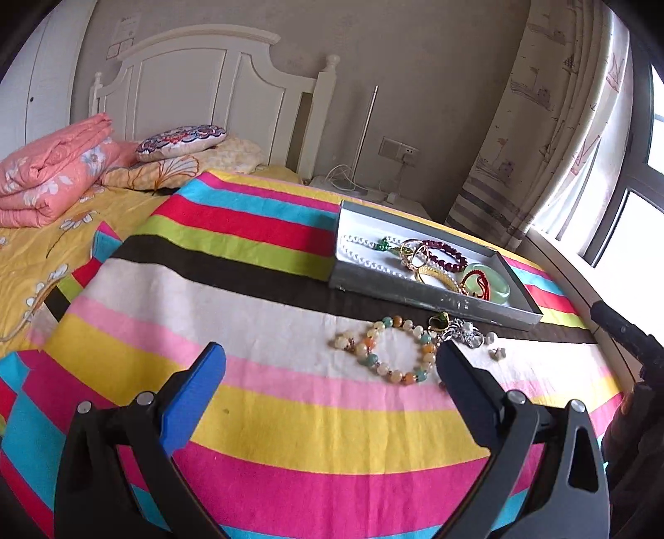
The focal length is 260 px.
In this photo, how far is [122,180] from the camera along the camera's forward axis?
0.643 meters

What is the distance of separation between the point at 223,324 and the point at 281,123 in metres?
1.039

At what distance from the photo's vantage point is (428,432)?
14.4 centimetres

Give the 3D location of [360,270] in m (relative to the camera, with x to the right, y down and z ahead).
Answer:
(0.027, -0.002, 0.230)

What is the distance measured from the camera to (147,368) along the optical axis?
0.129 meters

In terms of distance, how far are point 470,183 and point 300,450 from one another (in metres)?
0.986

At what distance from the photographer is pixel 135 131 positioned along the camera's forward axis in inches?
36.94

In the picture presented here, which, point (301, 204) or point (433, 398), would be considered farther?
point (301, 204)

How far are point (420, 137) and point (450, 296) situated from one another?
100.2cm

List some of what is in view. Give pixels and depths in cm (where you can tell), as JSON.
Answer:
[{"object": "curtain", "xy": [540, 125]}, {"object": "grey tray", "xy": [432, 297], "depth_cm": 24.4}, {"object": "striped cloth", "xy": [291, 415], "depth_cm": 13.9}, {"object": "pastel bead bracelet", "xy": [394, 353]}, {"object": "folded pink quilt", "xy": [54, 166]}, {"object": "pearl strand", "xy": [369, 263]}]

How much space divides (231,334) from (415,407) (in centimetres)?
14.5

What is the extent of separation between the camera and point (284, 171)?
991mm

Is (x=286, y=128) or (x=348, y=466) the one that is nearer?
(x=348, y=466)

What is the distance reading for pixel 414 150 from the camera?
3.318ft

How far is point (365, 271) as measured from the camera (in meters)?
0.230

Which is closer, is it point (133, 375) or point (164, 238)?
point (133, 375)

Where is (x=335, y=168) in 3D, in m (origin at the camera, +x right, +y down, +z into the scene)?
(0.019, -0.448, 1.032)

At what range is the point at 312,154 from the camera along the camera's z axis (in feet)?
3.334
